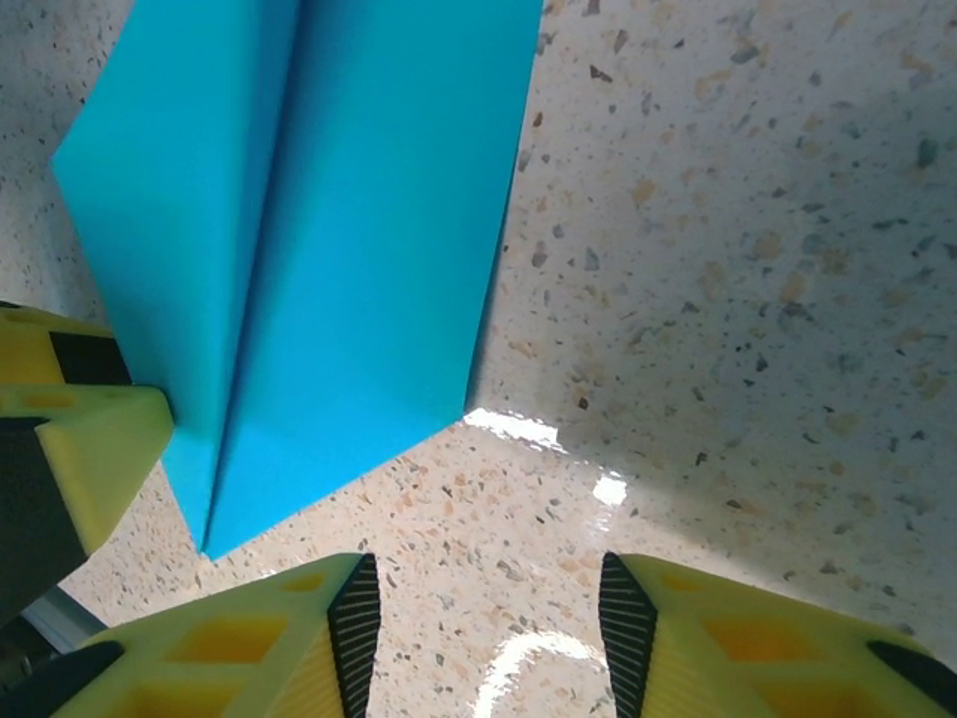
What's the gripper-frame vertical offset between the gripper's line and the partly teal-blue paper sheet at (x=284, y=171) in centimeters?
up 5.4cm

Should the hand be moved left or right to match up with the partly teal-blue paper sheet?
left

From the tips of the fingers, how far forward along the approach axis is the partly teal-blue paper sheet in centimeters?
6.6cm

